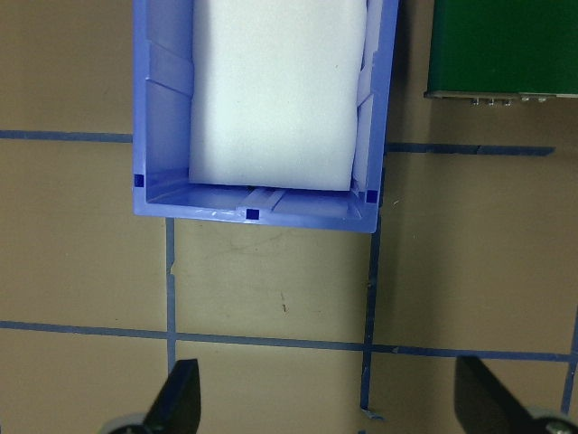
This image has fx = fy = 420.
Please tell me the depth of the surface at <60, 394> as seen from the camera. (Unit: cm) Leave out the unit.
54.5

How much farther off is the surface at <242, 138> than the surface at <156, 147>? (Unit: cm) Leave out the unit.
7.1

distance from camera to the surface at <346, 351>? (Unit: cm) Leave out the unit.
50.3

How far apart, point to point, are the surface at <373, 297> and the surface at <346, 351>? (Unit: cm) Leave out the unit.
7.5

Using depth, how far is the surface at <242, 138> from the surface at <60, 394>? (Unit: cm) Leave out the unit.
41.6

